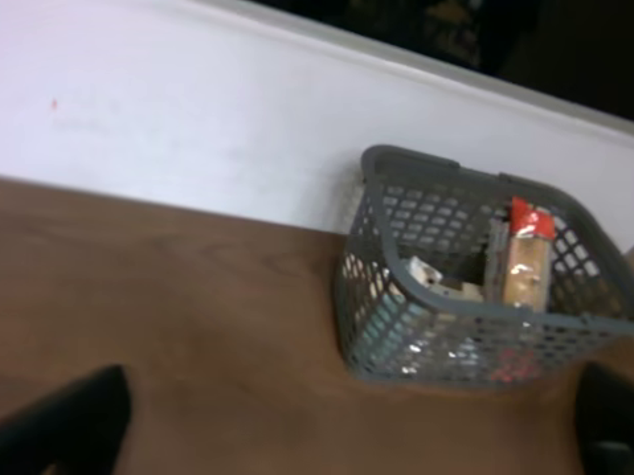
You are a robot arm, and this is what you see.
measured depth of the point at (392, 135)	29.3 inches.
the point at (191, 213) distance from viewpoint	32.3 inches.
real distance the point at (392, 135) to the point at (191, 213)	15.7 inches.
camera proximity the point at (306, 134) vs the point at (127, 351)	The point at (127, 351).
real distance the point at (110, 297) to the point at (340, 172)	17.2 inches.
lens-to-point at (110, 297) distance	25.7 inches.
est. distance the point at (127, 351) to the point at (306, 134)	17.1 inches.
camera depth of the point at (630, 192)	35.3 inches.
